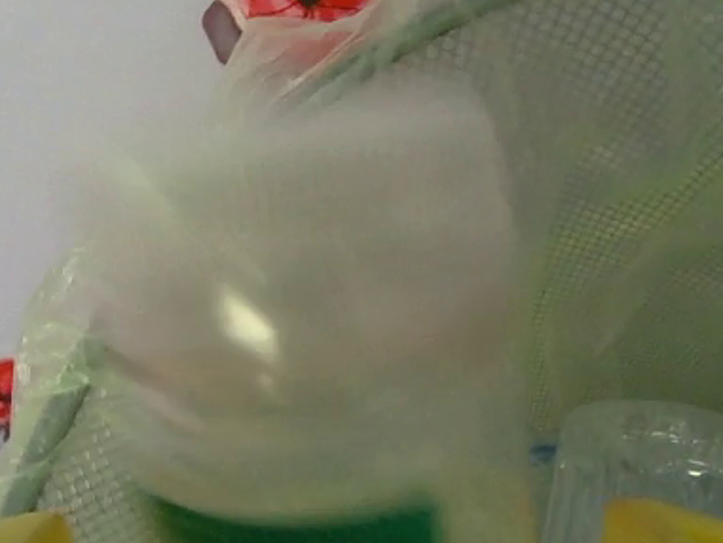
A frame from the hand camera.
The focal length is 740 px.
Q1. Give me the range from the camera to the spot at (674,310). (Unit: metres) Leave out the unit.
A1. 0.253

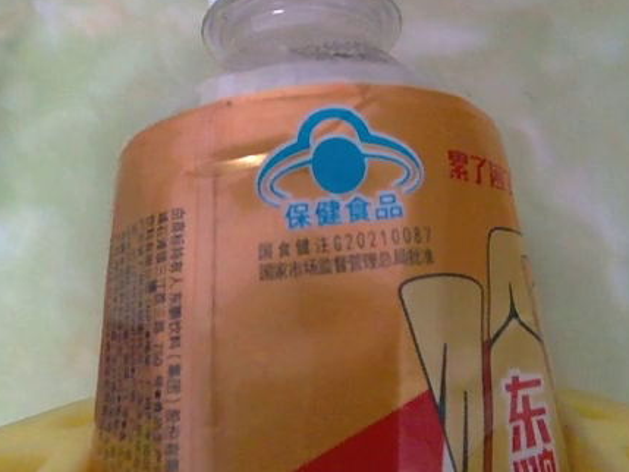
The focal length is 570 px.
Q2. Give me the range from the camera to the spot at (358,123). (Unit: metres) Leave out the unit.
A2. 0.067

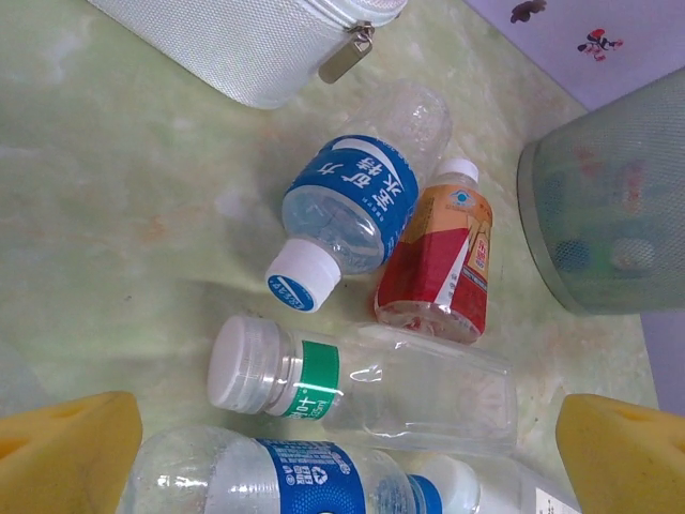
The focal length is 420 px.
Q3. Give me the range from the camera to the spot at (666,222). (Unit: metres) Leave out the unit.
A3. 0.336

